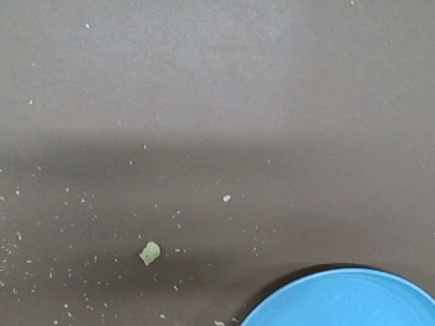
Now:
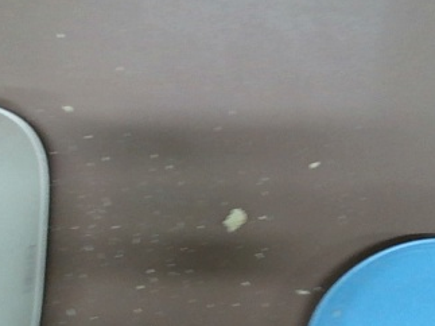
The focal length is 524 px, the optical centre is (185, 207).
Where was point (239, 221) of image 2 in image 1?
[154, 254]
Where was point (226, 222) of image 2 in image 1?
[142, 256]
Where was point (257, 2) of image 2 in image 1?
[167, 39]
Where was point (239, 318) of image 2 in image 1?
out of view
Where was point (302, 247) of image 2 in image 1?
[217, 278]
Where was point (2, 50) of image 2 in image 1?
out of view
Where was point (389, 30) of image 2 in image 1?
[294, 69]
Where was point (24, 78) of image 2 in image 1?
out of view
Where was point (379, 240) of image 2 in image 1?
[291, 271]
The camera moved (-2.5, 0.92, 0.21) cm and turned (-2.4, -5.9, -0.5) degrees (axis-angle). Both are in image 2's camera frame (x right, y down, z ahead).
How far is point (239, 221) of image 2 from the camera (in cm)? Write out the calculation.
In image 1: (154, 254)
Lens distortion: small
Without the rotation = (154, 254) rotated by (2.4, 5.9, 0.5) degrees = (208, 232)
Parallax in x = 208 − 239 = -31 px
Pixels from centre = 208 − 185 = 23 px
Depth = (focal length × move right − pixels from centre × move ahead) / parallax = (524 × (-2.5) − 23 × 0.21) / (-31) = (-1310 − 4.83) / (-31) = -1314.83 / (-31) = 42.4 cm
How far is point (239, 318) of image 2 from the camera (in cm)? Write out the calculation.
In image 1: out of view, so can't triangulate
Estimated depth ≈ 44.4 cm
